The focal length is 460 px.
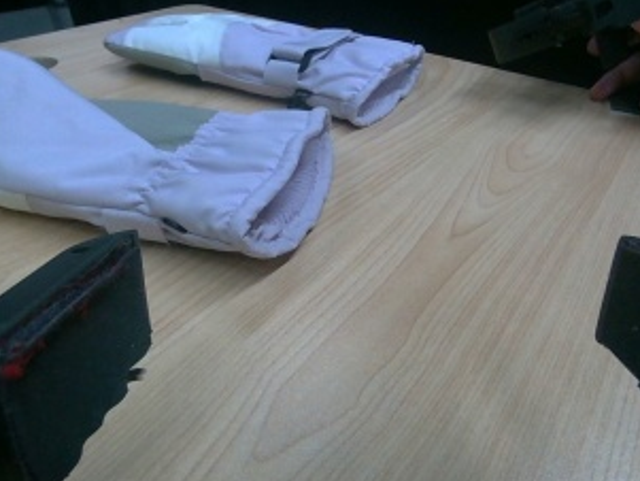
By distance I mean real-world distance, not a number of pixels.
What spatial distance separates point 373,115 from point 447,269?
0.478ft

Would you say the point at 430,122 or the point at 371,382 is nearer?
the point at 371,382

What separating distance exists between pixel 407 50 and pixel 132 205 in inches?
9.36

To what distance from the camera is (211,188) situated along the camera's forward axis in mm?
181

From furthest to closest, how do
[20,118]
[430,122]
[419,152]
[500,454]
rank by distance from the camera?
[430,122] → [419,152] → [20,118] → [500,454]

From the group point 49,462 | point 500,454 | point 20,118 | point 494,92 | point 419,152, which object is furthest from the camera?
point 494,92

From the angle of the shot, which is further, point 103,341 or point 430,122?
point 430,122

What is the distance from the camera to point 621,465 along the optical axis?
12.8cm

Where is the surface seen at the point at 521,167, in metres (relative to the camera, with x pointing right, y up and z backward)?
(0.116, 0.042, -0.260)

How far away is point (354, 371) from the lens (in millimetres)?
152

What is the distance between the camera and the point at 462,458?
12.9 cm

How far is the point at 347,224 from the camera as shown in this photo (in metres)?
0.22

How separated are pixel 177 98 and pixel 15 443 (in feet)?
1.03

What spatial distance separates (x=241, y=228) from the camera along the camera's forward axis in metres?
0.17

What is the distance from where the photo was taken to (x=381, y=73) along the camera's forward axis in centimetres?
29.7

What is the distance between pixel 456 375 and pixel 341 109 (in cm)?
19.2

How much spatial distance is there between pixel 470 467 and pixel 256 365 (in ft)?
0.24

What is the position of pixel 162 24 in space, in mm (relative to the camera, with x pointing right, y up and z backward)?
(-123, 169, -361)

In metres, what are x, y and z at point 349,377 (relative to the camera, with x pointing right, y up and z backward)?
(0.010, -0.045, -0.150)

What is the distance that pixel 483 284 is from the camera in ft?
0.61

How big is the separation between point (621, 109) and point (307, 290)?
288 mm

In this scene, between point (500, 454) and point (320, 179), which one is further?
point (320, 179)

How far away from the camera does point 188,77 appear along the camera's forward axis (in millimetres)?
370
